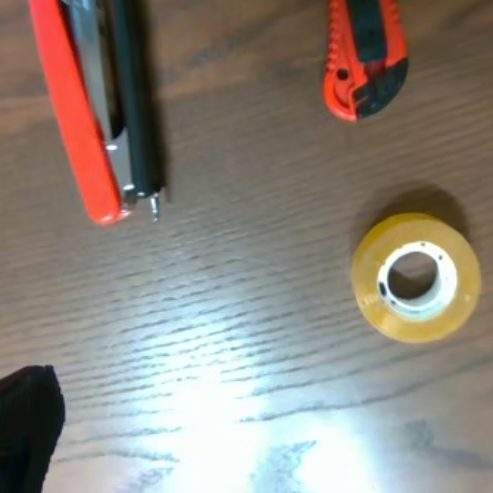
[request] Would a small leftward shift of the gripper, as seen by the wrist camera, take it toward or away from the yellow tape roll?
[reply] Away from
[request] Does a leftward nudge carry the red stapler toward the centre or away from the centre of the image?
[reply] Away from the centre
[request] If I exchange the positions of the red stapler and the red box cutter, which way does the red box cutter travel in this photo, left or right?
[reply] Left
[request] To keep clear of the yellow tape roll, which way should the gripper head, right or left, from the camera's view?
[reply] Left
